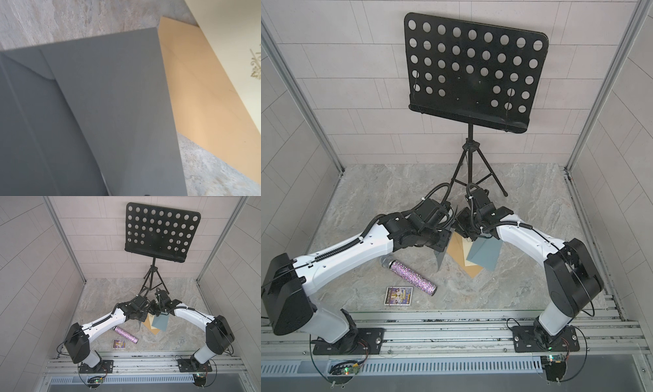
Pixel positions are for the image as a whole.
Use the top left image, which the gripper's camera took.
[request] Does the cream card near (232,30) lie beyond 7.2 centimetres of the camera?
[reply] yep
[request] At what distance from the camera does pixel (195,107) appear? (in cm)
[reply] 18.6
[request] What is the distance between the camera and pixel (232,101)? (in cm)
[reply] 15.8
[request] Pixel (108,10) — depth? (in cm)
[reply] 21.5
[request] Please report the distance between the lens and pixel (259,116). (in cm)
[reply] 14.8
[request] Range to pixel (152,189)? (in cm)
[reply] 12.0
